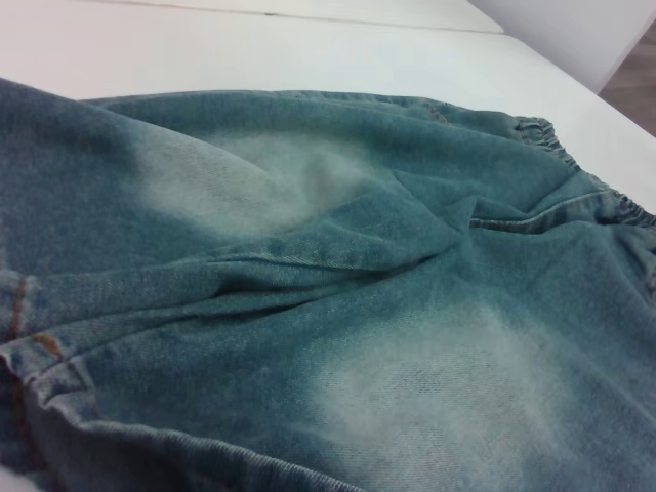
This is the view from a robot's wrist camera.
pixel x=633, y=209 distance from viewpoint ... 48.6 cm
white table pixel ... x=309, y=52
the hem at pixel x=41, y=370 camera distance ... 19.0 cm
waist (x, y) ... x=605, y=196
3D distance between pixel x=302, y=32 and pixel x=279, y=31 ... 3.0 cm
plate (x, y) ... Not found
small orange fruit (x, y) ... Not found
